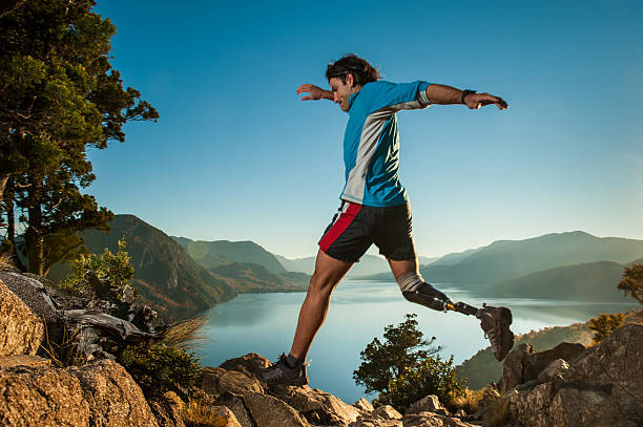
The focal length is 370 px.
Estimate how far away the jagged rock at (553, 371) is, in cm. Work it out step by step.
Endpoints: (543, 380), (565, 361)
Actual span ~ 28.0 cm
Apparent span = sqrt((565 - 543)**2 + (380 - 361)**2) = 29 px
Depth = focal length * actual span / apparent span = 370 * 28.0 / 29 = 357.2 cm
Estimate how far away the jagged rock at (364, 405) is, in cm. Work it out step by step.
Endpoints: (356, 400), (372, 411)
Actual span ~ 28.9 cm
Apparent span = sqrt((372 - 356)**2 + (411 - 400)**2) = 19 px
Depth = focal length * actual span / apparent span = 370 * 28.9 / 19 = 562.8 cm
